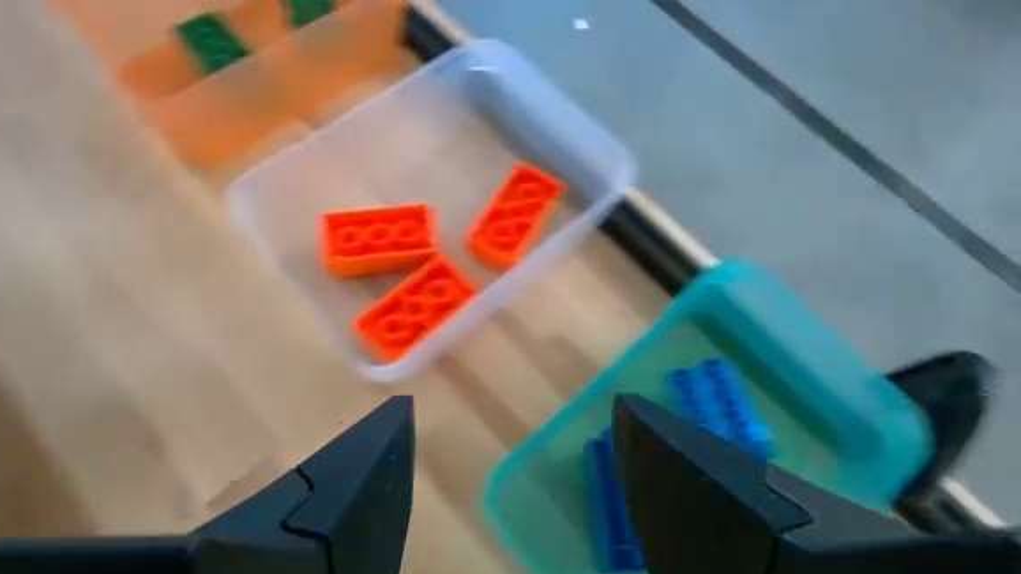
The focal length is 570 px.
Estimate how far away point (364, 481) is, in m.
0.071
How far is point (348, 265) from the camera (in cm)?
32.2
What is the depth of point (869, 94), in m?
1.654
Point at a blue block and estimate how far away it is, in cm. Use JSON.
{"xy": [615, 539], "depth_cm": 27.3}
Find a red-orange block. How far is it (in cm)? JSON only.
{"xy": [433, 292], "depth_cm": 31.7}
